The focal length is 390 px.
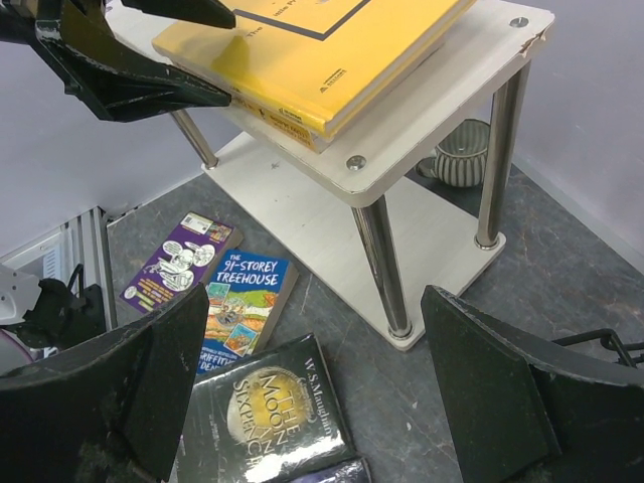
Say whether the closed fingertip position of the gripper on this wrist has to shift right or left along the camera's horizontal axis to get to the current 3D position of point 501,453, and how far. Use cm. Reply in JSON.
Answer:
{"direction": "right", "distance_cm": 4.3}

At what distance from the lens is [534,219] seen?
0.568 meters

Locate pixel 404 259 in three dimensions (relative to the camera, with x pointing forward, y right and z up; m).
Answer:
(0.516, 0.110, -0.022)

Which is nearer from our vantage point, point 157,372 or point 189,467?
point 157,372

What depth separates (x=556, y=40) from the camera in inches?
18.71

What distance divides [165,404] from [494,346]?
0.287 ft

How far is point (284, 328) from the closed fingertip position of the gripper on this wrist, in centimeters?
44.6

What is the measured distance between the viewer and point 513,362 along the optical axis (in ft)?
0.267

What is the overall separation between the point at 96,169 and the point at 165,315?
0.811 metres

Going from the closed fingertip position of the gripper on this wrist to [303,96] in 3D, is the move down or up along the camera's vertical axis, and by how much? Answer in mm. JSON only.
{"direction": "up", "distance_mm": 106}

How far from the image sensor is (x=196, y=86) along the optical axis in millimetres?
253

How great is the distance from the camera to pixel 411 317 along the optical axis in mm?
471

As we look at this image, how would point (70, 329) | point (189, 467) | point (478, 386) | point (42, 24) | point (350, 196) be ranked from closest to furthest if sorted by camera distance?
1. point (478, 386)
2. point (42, 24)
3. point (350, 196)
4. point (189, 467)
5. point (70, 329)

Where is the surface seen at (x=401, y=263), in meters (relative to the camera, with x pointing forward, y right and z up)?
(0.514, 0.107, -0.027)

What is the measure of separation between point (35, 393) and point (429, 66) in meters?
0.281

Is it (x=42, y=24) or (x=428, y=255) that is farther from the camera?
(x=428, y=255)

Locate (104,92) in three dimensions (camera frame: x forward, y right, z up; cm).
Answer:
(23.9, -13.3, 9.2)

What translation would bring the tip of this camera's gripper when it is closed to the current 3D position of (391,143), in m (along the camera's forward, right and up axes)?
(0.092, 0.046, 0.081)

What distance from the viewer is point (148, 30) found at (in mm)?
433

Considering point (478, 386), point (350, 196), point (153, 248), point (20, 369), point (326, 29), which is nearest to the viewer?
point (20, 369)

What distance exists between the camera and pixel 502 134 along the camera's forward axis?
1.107ft

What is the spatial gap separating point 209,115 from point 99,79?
1.983 feet

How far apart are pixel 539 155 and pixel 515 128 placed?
0.322 meters

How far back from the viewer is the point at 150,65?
22.9cm

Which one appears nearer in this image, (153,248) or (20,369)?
(20,369)

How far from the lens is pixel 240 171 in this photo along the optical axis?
69.2 centimetres

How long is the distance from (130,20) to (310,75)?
1.153 feet
